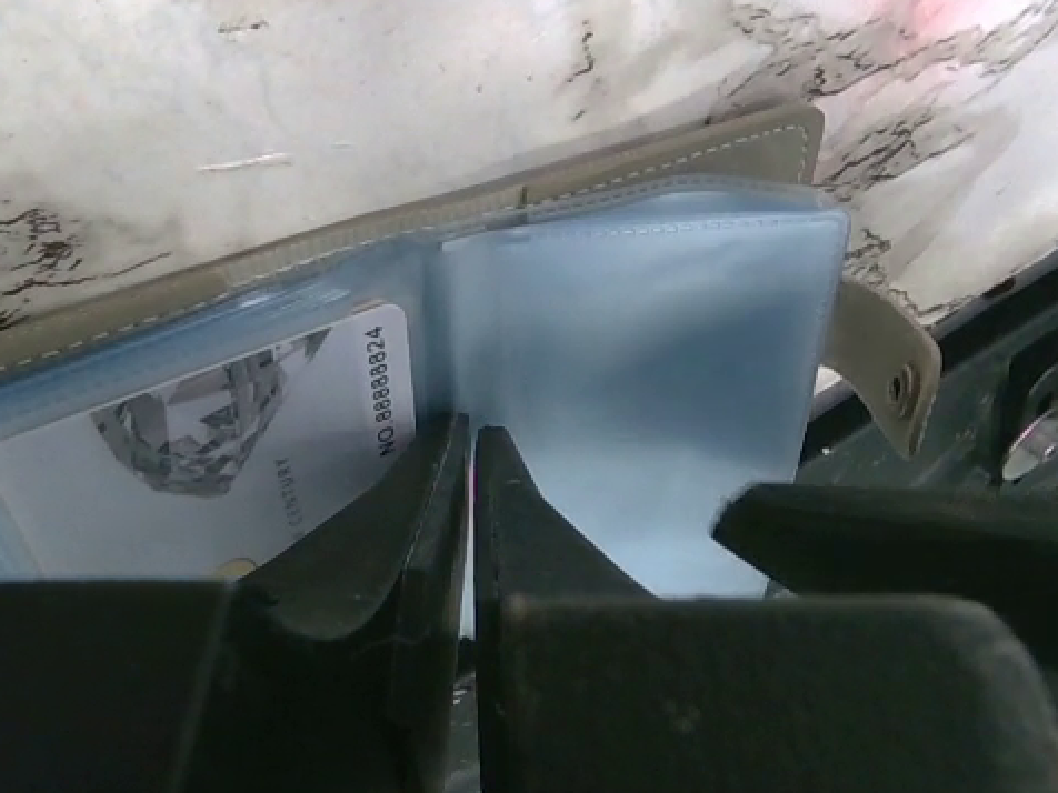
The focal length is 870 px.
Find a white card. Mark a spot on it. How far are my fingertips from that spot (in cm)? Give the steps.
Where the fingertips would meet: pixel (464, 447), depth ~ 14.9 cm
White card: pixel (196, 476), depth ~ 11.6 cm
Ahead = object depth - fingertip depth = 11.6 - 14.9 = -3.3 cm
Right of the fingertips ~ -3.4 cm
Down from the fingertips ~ 0.0 cm
Distance = sqrt(ahead**2 + right**2 + down**2) = sqrt((-3.3)**2 + (-3.4)**2 + 0.0**2) = 4.7 cm
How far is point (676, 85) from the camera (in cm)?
13.6
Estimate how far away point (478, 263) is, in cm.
12.7
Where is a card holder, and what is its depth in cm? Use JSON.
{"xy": [636, 327], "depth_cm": 13.7}
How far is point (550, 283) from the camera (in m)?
0.131
